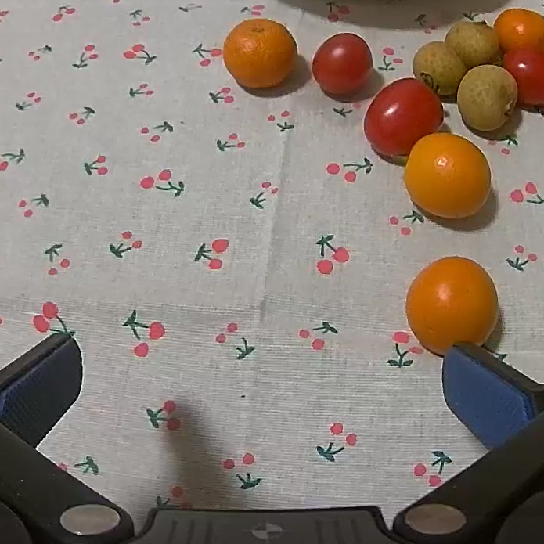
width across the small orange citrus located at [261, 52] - 3 centimetres
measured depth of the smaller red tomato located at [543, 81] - 25 centimetres
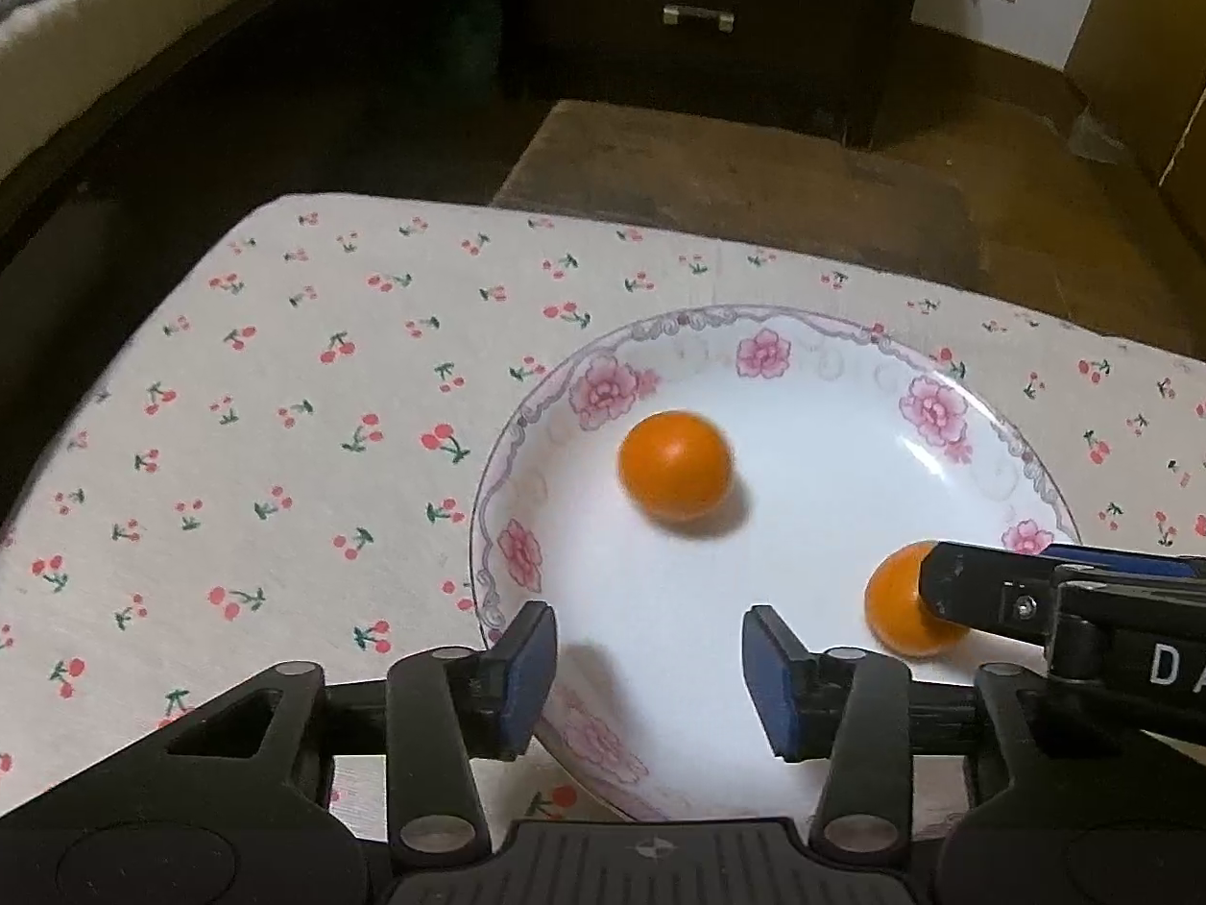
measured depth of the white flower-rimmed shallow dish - 25 centimetres
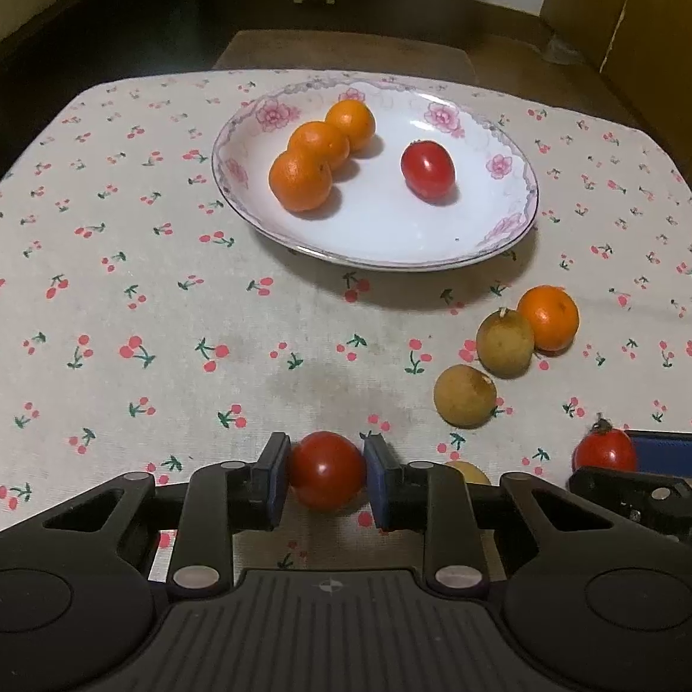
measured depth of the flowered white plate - 24 centimetres
